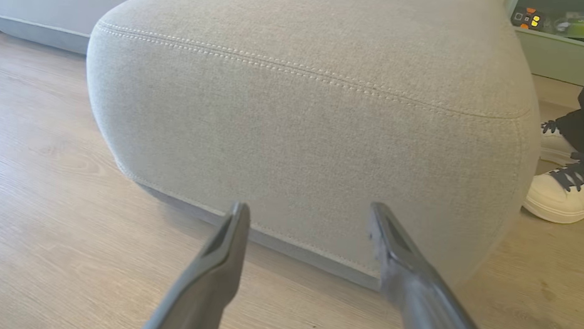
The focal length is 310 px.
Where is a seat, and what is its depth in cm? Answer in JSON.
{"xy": [307, 122], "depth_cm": 30.3}
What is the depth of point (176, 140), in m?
0.384
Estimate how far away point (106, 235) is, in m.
0.538
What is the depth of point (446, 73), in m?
0.284
